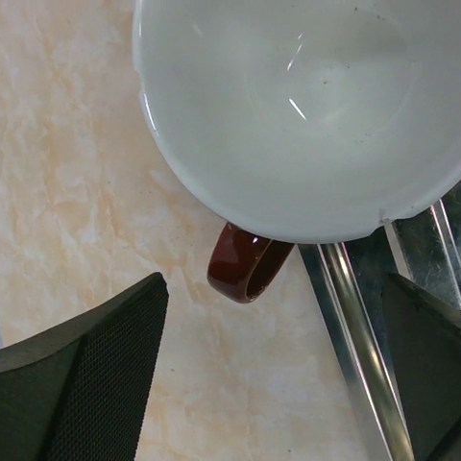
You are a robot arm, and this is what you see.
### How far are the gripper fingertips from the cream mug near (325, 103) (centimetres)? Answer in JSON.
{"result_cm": 7.6}

